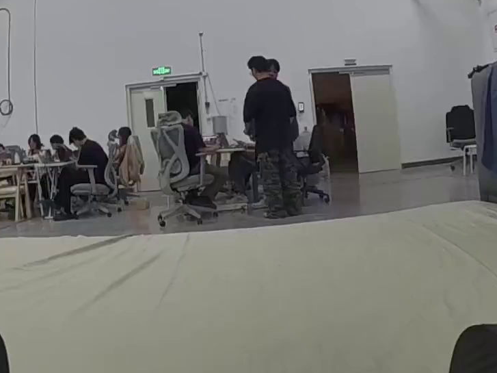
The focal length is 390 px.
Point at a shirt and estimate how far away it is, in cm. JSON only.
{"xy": [267, 107], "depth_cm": 376.8}
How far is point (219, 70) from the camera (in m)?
7.363
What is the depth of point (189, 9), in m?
7.379
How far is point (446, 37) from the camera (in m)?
7.283
